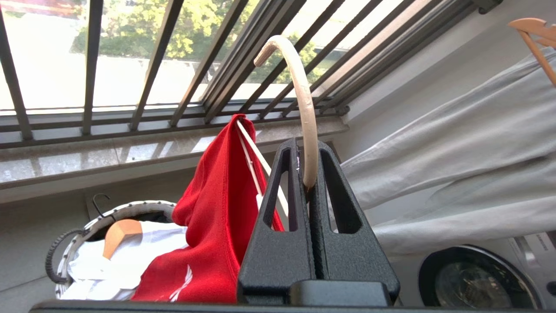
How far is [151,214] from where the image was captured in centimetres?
95.4

